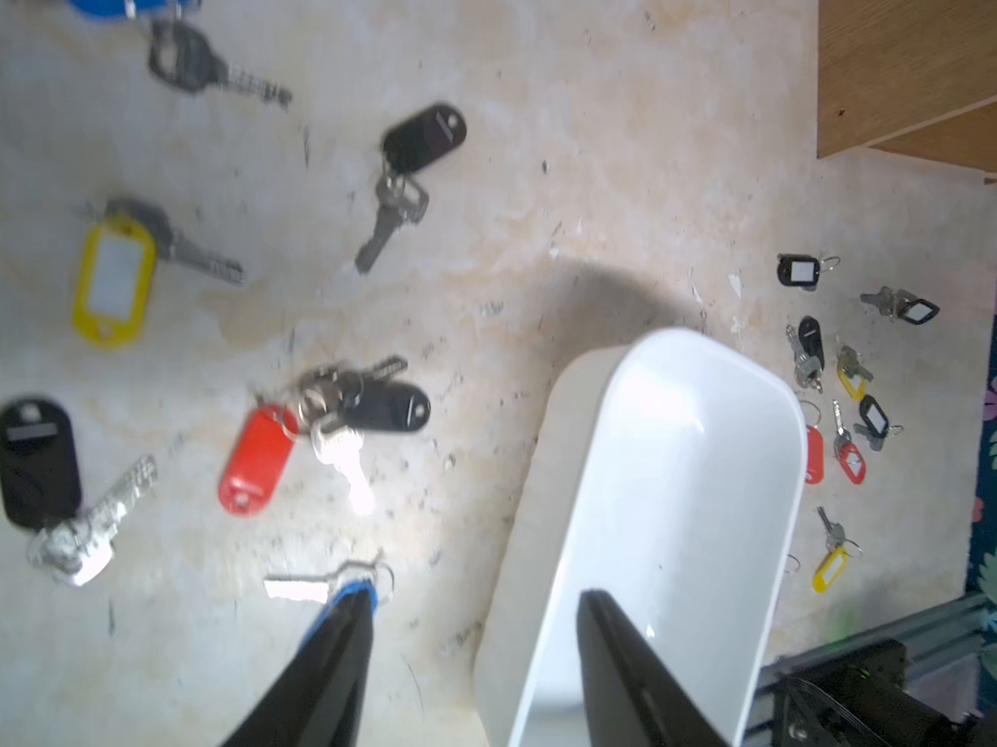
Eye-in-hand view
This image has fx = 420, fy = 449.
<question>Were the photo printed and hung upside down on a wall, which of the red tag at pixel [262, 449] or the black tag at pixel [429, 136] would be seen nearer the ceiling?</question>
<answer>the red tag</answer>
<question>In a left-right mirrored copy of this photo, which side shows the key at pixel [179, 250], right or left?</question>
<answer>right</answer>
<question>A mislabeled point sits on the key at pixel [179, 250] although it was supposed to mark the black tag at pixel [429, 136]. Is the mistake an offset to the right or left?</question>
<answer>left</answer>
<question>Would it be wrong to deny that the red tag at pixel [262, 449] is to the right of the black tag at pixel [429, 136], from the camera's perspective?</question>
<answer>no</answer>
